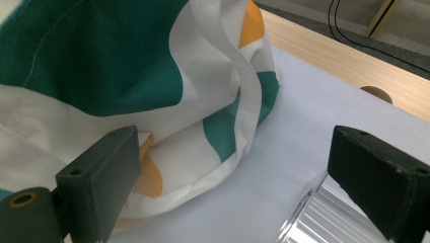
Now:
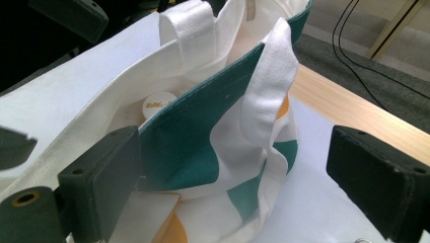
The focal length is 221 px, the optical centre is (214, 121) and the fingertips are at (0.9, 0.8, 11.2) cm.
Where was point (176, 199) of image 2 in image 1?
[147, 137]
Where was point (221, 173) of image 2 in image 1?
[186, 90]
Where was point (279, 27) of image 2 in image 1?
out of view
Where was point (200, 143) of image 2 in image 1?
[158, 52]
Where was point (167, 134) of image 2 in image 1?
[108, 16]
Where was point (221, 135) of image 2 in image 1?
[182, 46]
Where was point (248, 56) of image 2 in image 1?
out of view
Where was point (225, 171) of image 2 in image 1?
[191, 88]
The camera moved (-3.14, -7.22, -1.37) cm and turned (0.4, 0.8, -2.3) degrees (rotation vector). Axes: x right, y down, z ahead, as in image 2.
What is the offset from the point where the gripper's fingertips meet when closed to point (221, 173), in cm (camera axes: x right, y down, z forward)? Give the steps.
In image 1: (186, 90)
Lens distortion: small
Corrected for the turn = (186, 90) rotated by (-0.4, -0.8, 2.3) degrees = (184, 90)
Parallax in y = 90 - 173 = -83 px
Pixels from centre = 90 - 121 = -31 px
Depth = (focal length * move down - pixels from centre * move ahead) / parallax = (221 * (-7.22) - (-31) * (-1.37)) / (-83) = (-1595.62 - 42.47) / (-83) = -1638.09 / (-83) = 19.7 cm
Right of the camera = (x - centre x) * depth / focal length = (221 - 214) * 19.7 / 221 = 0.6 cm
Down from the camera = (y - centre y) * depth / focal length = (173 - 121) * 19.7 / 221 = 4.6 cm
From the fingertips = (right, down, depth) - fingertips = (0.6, 4.6, 19.7) - (0.9, 0.8, 11.2) = (-0.3, 3.8, 8.5) cm
Between the fingers? no
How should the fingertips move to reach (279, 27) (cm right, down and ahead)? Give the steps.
In image 1: out of view, so can't triangulate
Estimated depth ≈ 13.4 cm
Right of the camera = (x - centre x) * depth / focal length = (279 - 214) * 13.4 / 221 = 3.9 cm
Down from the camera = (y - centre y) * depth / focal length = (27 - 121) * 13.4 / 221 = -5.7 cm
From the fingertips = (right, down, depth) - fingertips = (3.9, -5.7, 13.4) - (0.9, 0.8, 11.2) = (3.0, -6.5, 2.2) cm
Between the fingers? no
